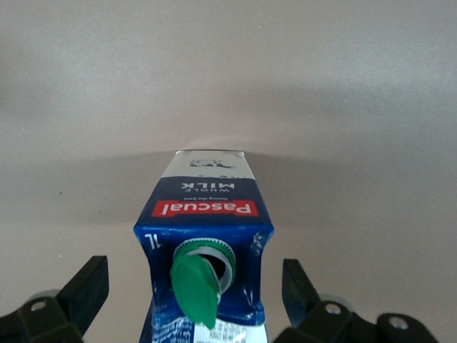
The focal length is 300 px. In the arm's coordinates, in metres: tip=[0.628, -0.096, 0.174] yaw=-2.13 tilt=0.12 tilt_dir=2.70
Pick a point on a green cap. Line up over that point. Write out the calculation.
Green cap: pixel (194, 279)
Going straight down, the gripper lands at: (195, 274)
Error right in the picture ≈ 0.002 m
Error up in the picture ≈ 0.016 m
Picture right, in the arm's axes = (cos(yaw), sin(yaw)) = (cos(-2.13), sin(-2.13)) = (-0.531, -0.848)
Picture up, in the arm's axes = (-sin(yaw), cos(yaw)) = (0.848, -0.531)
Move = error right * picture right + error up * picture up = 0.002 * (-0.531, -0.848) + 0.016 * (0.848, -0.531) = (0.013, -0.010) m
New position = tip + move = (0.628, -0.096) + (0.013, -0.010) = (0.641, -0.106) m
Length of the move = sqrt(0.013^2 + (-0.010)^2) = 0.016 m
Lined up to begin with (within 0.02 m)? 0.016 < 0.02, so yes
